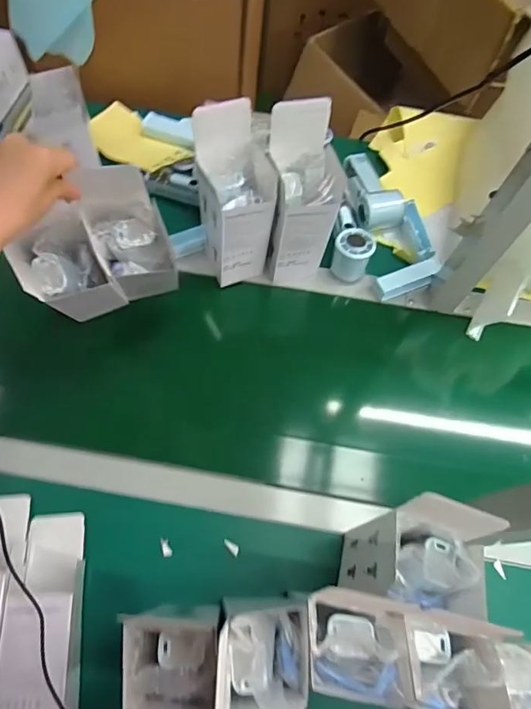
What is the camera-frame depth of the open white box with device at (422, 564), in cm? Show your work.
Opposite edges: (343, 536), (483, 567)
True size parallel to the image plane ≈ 14.1 cm
Size in the image = sqrt((483 - 343)^2 + (567 - 536)^2) = 143 px
Focal length ≈ 470 px
Depth = focal length * true size / size in the image = 470 * 14.1 / 143 = 46.3 cm
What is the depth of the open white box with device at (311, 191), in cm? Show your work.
Opposite edges: (307, 99), (305, 284)
True size parallel to the image plane ≈ 25.1 cm
Size in the image = sqrt((307 - 305)^2 + (284 - 99)^2) = 185 px
Depth = focal length * true size / size in the image = 470 * 25.1 / 185 = 63.8 cm
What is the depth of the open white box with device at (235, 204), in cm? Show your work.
Opposite edges: (229, 101), (247, 281)
True size parallel to the image plane ≈ 24.3 cm
Size in the image = sqrt((247 - 229)^2 + (281 - 101)^2) = 181 px
Depth = focal length * true size / size in the image = 470 * 24.3 / 181 = 63.1 cm
